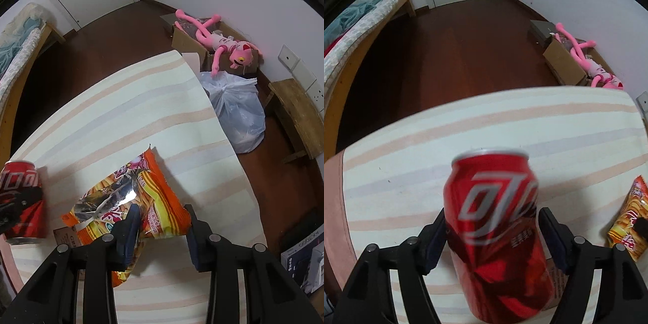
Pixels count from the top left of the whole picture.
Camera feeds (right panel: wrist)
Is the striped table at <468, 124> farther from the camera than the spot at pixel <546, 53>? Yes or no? No.
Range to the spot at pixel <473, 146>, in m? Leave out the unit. 0.164
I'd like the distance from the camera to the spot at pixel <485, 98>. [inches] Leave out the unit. 7.0
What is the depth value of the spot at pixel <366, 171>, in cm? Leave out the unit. 16.5
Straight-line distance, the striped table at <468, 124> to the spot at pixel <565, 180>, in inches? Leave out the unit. 4.9
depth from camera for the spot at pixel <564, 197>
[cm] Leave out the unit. 14.6
